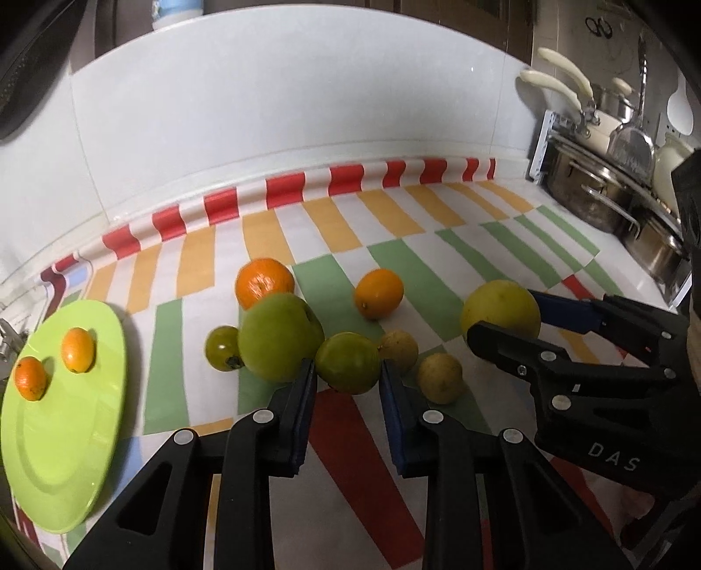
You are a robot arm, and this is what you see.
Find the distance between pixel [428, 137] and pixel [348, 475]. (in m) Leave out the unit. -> 0.403
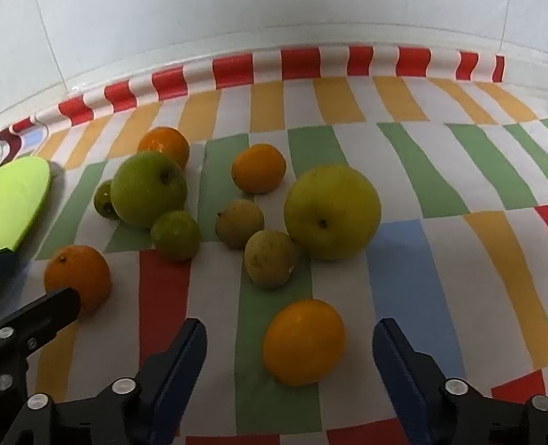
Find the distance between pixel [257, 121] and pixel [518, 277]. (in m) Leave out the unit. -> 0.243
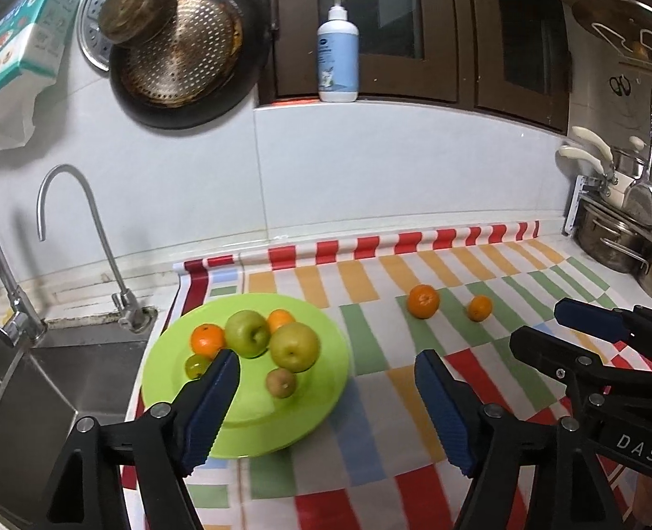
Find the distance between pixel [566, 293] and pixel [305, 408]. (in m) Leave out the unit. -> 0.454
